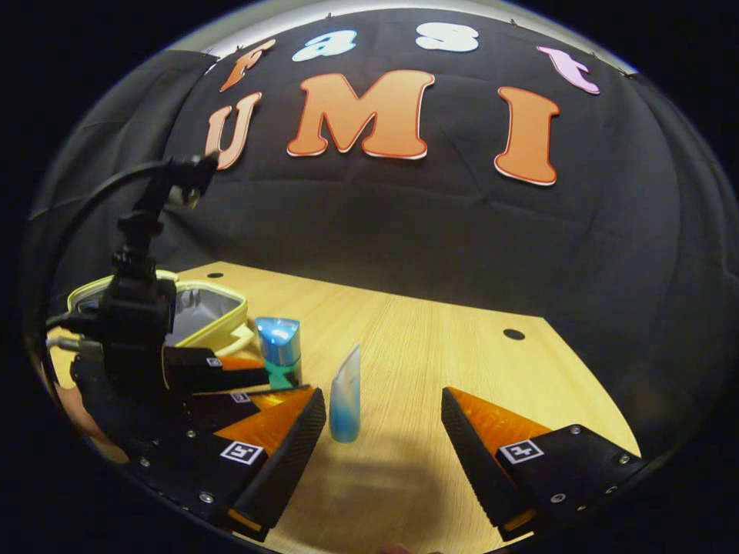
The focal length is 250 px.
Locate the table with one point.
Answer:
[424, 362]

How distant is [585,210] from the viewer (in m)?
0.411

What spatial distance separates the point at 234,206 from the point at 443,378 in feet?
2.565

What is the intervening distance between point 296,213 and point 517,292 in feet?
2.066

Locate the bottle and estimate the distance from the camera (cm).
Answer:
(279, 352), 18.7 cm

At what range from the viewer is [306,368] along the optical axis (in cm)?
33.0

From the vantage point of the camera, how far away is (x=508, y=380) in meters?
0.315

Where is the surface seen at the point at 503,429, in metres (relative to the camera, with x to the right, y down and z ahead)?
(0.061, 0.080, 0.081)

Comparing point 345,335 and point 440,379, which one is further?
point 345,335

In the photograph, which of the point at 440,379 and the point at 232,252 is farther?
the point at 232,252

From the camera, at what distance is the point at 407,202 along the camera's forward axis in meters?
0.545

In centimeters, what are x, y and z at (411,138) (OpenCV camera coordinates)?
(9.0, -35.8, 47.6)

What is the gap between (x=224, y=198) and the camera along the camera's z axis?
0.687m

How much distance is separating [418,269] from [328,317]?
0.261 metres

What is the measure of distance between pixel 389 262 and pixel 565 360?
1.608ft

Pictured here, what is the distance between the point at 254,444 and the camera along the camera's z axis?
7.5 cm

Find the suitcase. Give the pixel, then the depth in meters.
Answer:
(205, 312), 0.419 meters

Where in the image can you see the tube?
(346, 396)

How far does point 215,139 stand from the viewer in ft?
2.019

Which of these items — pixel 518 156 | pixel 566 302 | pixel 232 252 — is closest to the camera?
pixel 518 156

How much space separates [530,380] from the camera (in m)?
0.308
